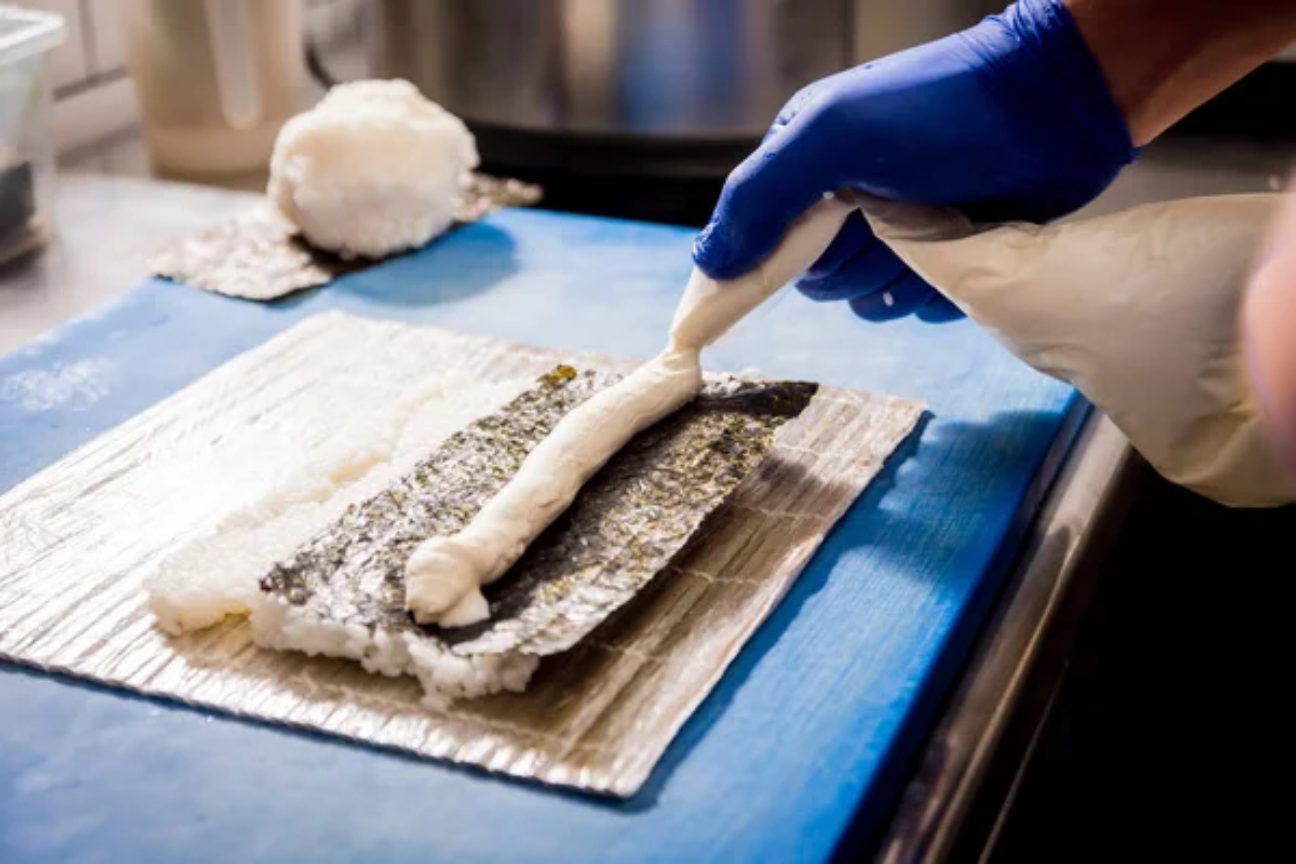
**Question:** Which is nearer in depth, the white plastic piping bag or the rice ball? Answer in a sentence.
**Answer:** It looks like the white plastic piping bag is nearer.

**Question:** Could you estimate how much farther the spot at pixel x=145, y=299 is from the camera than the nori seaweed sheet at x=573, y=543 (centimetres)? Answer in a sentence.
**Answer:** The spot at pixel x=145, y=299 is 24.5 centimeters farther back.

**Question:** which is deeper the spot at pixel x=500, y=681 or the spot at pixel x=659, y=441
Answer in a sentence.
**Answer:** The spot at pixel x=659, y=441, it's more distant.

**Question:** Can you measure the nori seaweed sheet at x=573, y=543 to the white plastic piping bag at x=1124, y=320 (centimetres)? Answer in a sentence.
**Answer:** I get 21.3 centimeters.

